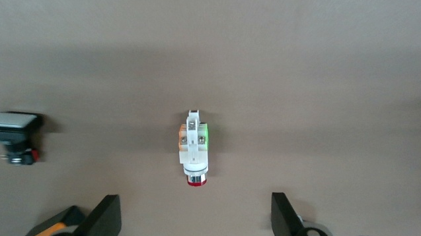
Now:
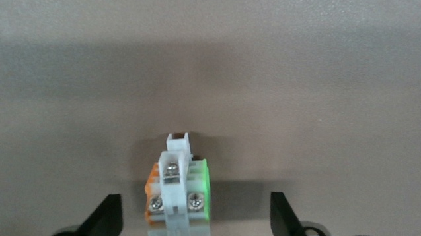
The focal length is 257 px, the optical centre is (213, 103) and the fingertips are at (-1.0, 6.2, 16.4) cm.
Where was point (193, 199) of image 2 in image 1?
[200, 138]
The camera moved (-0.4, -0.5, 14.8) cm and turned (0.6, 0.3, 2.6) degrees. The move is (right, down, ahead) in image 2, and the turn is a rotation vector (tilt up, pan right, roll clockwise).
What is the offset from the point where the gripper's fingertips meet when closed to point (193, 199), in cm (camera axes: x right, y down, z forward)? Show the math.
Same point in image 1: (200, 138)
Lens distortion: small
With the camera's turn undone = (200, 138) rotated by (-0.6, -0.3, -2.6) degrees = (200, 141)
Shift in y = 141 − 199 = -58 px
Pixels from centre = 141 − 103 = 38 px
Depth = (focal length × move down − pixels from centre × move ahead) ÷ shift = (257 × (-0.5) − 38 × 14.8) ÷ (-58) = (-128.5 − 562.4) ÷ (-58) = -690.9 ÷ (-58) = 11.9 cm
Right of the camera = (x − centre x) × depth ÷ focal length = (193 − 213) × 11.9 ÷ 257 = -0.9 cm
Down from the camera = (y − centre y) × depth ÷ focal length = (199 − 103) × 11.9 ÷ 257 = 4.4 cm
Offset = (right, down, depth) − fingertips = (-0.9, 4.4, 11.9) − (-1.0, 6.2, 16.4) = (0.1, -1.8, -4.5) cm
Would closing now pinch that exact spot? no
